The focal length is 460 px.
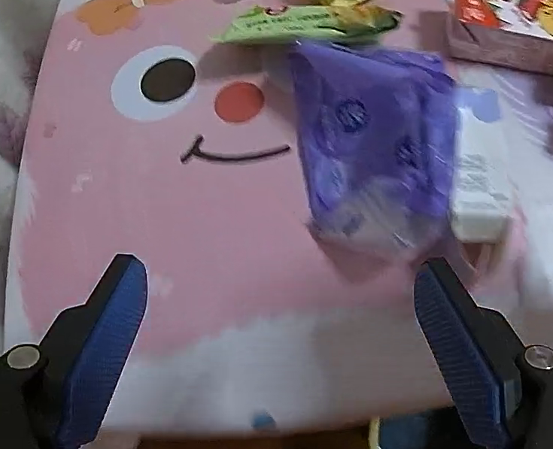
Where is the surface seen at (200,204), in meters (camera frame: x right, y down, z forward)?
(-0.041, -0.010, 0.251)

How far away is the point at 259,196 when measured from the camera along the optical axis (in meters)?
0.251

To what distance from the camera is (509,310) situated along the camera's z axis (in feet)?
0.704

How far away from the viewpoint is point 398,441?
2.373 ft

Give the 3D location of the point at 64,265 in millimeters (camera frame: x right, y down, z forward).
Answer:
(-118, 27, 242)

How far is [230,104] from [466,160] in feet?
0.470

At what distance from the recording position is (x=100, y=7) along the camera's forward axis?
0.319m

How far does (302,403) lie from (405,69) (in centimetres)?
18.2

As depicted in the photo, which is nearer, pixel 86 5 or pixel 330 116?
pixel 330 116

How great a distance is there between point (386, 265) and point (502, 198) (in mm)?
69

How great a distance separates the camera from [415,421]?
73.0cm

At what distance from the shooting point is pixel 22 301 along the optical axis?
234 millimetres

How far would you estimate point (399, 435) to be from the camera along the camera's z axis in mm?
725

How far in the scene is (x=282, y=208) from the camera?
248 mm

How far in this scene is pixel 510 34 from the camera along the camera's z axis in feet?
0.848

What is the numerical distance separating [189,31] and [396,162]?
174 millimetres

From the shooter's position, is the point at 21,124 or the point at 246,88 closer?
the point at 246,88

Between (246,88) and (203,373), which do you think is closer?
(203,373)

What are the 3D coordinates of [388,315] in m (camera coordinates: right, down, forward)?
(0.054, 0.046, 0.221)

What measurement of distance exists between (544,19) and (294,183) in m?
0.207

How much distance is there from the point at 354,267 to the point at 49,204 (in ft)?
0.588

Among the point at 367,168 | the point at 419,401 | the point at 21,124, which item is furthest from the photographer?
the point at 21,124

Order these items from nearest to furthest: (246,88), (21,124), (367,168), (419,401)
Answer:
(419,401)
(367,168)
(246,88)
(21,124)
